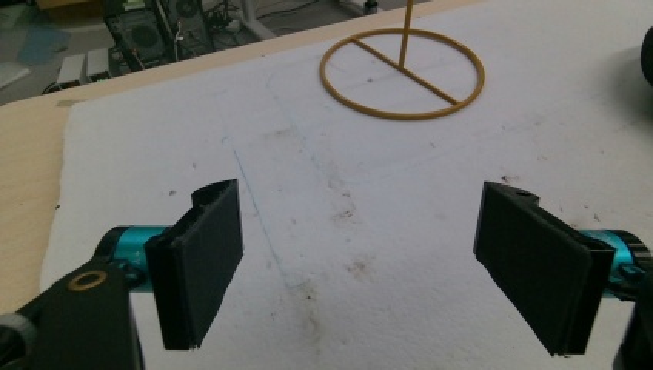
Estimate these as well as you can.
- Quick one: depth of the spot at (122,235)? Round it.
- about 8 cm
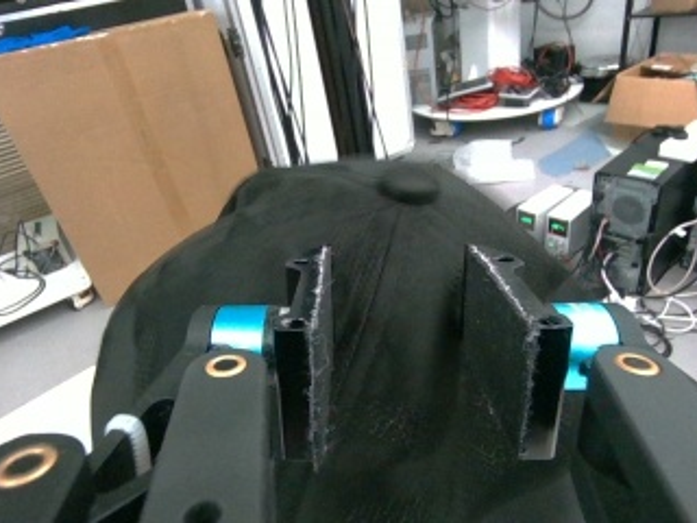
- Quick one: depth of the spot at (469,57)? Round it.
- about 265 cm
